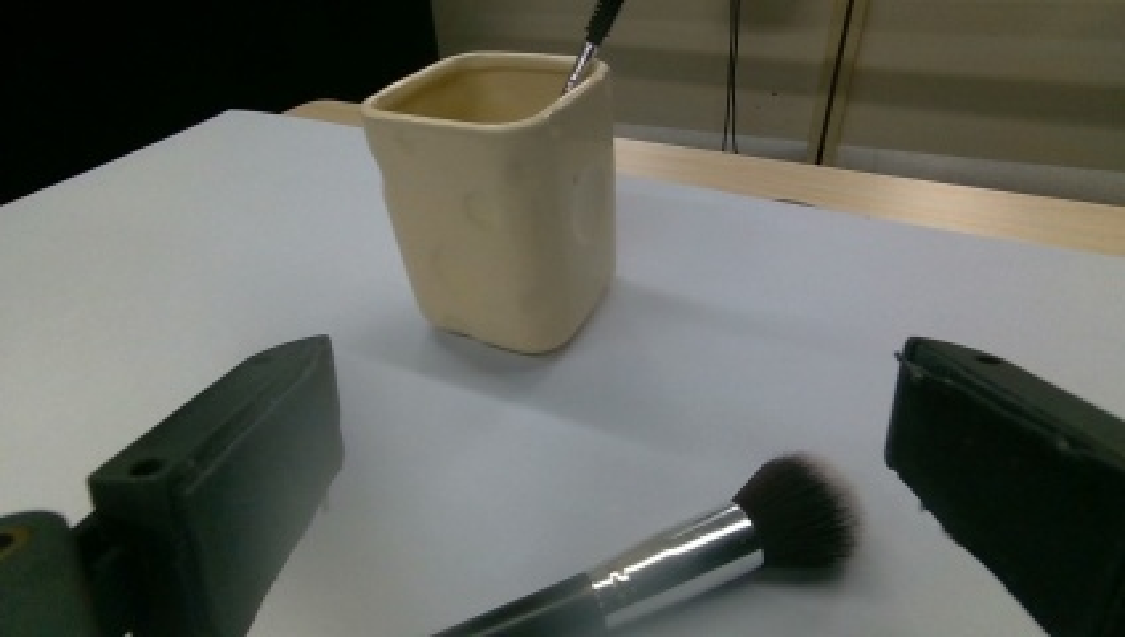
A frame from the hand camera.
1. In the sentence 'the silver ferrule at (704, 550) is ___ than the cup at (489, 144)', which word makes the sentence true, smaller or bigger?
smaller
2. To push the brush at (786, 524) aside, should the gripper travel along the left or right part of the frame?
right
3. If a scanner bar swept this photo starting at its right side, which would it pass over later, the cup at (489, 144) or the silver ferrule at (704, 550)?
the cup
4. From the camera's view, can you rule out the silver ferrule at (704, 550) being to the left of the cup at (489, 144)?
yes
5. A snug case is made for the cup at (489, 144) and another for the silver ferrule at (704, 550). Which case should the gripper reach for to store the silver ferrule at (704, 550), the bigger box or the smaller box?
the smaller box
